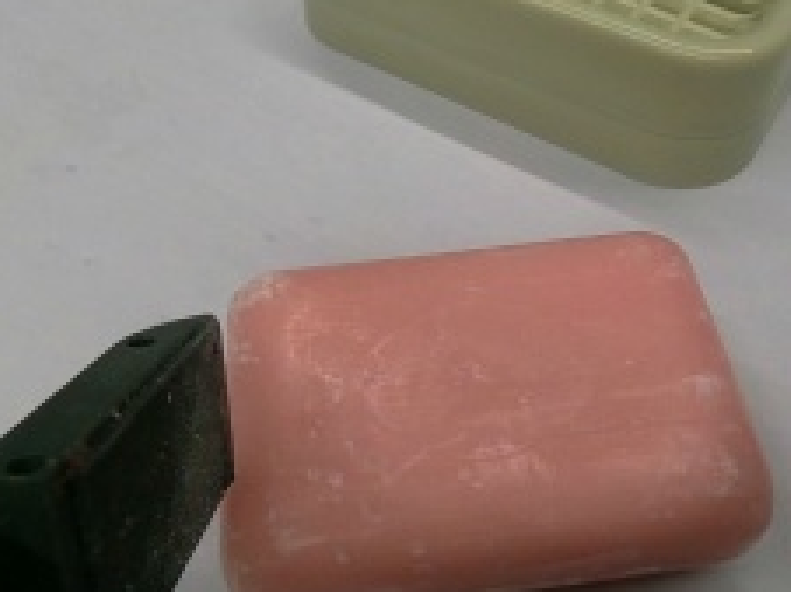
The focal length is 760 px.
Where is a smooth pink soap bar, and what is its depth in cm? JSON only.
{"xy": [495, 443], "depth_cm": 10.5}
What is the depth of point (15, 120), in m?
0.182
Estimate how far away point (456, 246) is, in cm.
16.1
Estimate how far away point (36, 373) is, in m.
0.145
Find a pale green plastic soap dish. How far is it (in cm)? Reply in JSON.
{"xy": [614, 22], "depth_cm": 15.0}
